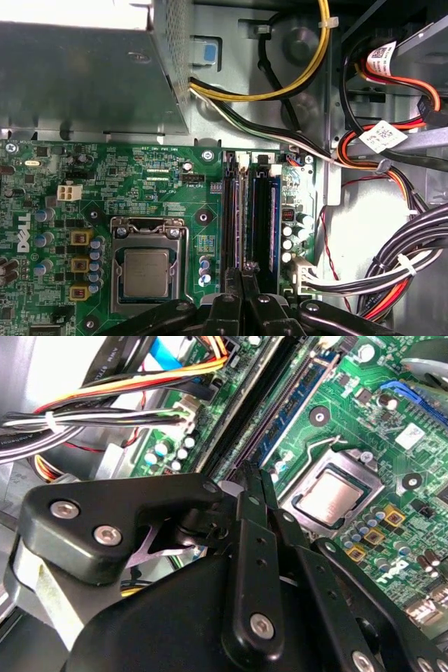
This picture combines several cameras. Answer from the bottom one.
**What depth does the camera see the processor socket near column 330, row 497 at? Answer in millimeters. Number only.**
191

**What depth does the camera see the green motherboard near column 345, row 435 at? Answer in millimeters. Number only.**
175

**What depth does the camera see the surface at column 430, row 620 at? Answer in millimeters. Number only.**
228

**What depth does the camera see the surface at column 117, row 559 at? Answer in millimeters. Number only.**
71

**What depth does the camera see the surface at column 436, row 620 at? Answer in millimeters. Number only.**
219

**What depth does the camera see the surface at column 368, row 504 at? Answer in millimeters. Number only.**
194

